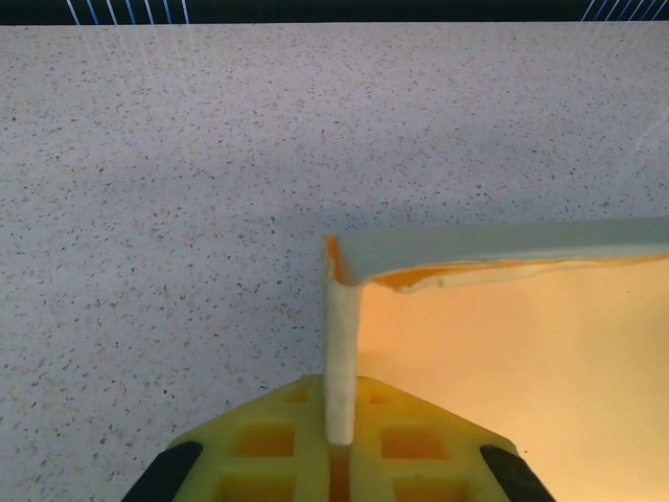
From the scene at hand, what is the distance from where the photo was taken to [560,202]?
333 mm

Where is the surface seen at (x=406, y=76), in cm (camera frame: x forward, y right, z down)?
(40.9, 7.2, -17.5)

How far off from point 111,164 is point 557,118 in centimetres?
40.5

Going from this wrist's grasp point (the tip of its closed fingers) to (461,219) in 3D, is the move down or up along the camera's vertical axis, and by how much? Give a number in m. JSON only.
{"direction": "up", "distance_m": 0.058}

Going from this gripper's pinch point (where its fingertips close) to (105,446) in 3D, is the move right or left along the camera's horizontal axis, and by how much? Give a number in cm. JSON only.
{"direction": "left", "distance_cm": 12.0}

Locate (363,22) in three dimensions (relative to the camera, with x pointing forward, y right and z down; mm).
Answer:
(484, 34, -273)

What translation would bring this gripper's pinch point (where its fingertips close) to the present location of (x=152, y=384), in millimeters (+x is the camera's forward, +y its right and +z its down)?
(134, -104, 41)

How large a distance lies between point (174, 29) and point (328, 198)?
269mm

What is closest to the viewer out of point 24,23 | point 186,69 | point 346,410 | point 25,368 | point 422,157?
point 346,410

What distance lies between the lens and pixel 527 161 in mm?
357

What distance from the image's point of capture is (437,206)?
1.044ft

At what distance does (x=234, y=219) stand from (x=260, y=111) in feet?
0.40

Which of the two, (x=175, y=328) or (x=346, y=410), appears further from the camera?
(x=175, y=328)

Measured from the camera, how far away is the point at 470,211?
12.55 inches

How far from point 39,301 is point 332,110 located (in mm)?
270

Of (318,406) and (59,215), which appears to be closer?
(318,406)

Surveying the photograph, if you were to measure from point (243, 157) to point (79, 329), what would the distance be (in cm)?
17.0

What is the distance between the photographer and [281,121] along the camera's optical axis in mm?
355

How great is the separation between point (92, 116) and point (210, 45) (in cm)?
14.2

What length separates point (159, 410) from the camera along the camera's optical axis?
22.0 centimetres

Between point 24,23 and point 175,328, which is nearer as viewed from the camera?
point 175,328

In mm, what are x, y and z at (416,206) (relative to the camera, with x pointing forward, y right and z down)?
(316, 64, -34)

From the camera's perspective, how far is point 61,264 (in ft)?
0.86

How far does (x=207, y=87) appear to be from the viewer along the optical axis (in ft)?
1.22

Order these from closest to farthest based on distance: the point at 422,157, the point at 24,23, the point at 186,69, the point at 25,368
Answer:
the point at 25,368 → the point at 422,157 → the point at 186,69 → the point at 24,23

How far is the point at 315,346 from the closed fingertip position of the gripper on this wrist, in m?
0.16

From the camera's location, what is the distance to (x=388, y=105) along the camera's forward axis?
0.38 metres
